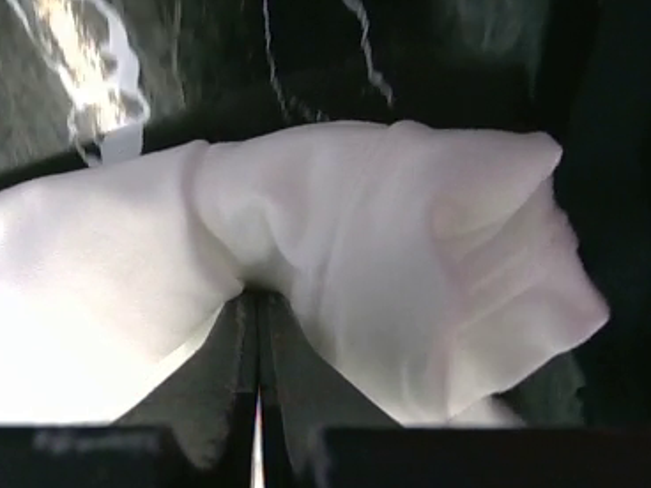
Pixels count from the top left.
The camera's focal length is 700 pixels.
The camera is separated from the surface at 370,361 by 5.1 inches.
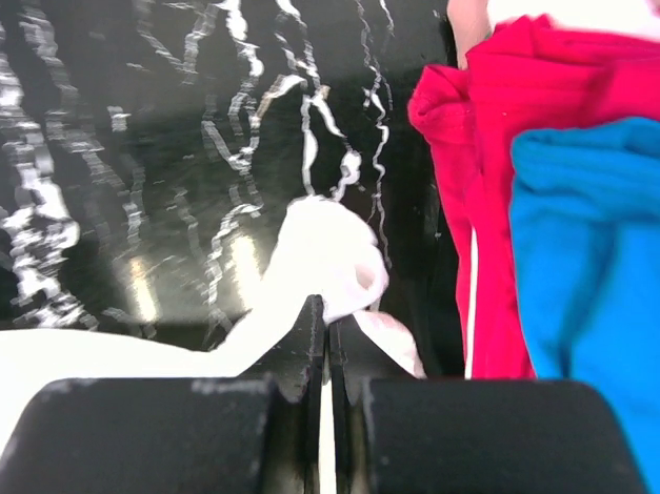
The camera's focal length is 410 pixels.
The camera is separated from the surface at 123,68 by 10.6 inches.
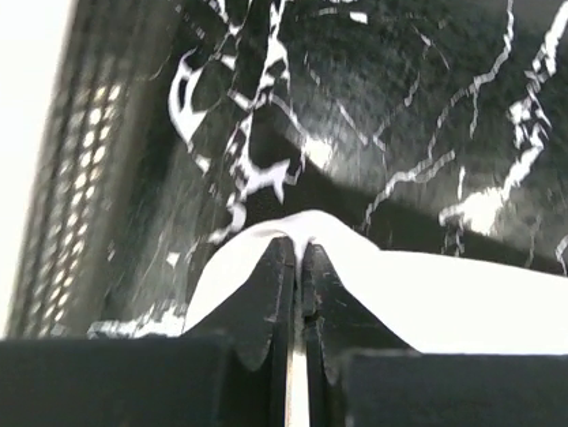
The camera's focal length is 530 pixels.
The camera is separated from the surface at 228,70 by 7.0 inches.
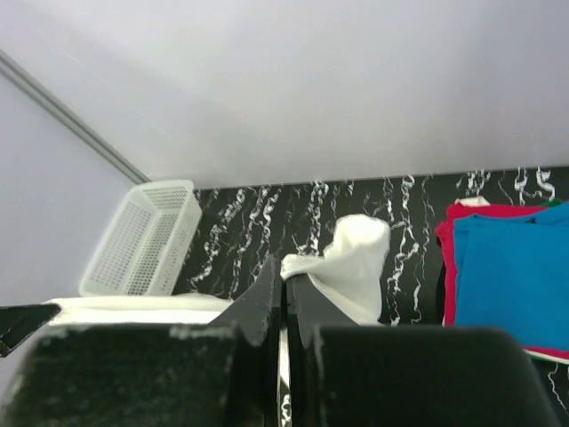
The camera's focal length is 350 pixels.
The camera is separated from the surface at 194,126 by 31.8 inches.
